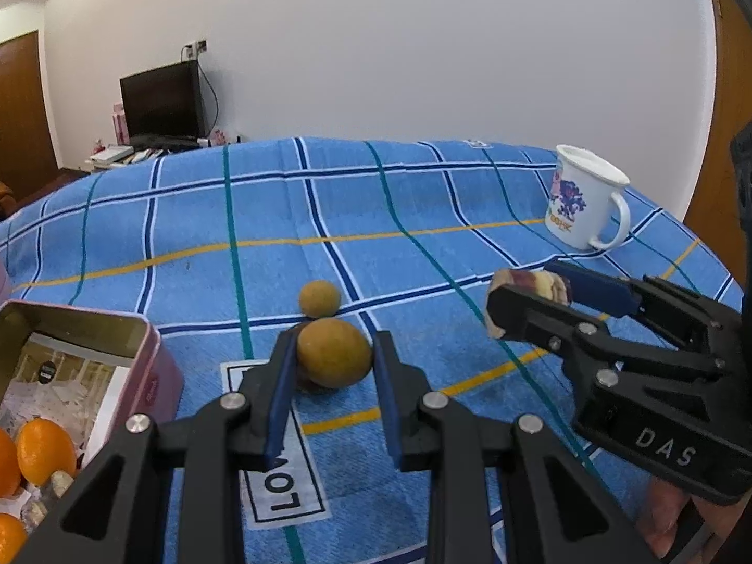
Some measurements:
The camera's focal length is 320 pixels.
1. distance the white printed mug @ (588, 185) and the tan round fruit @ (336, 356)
Approx. 314 millimeters
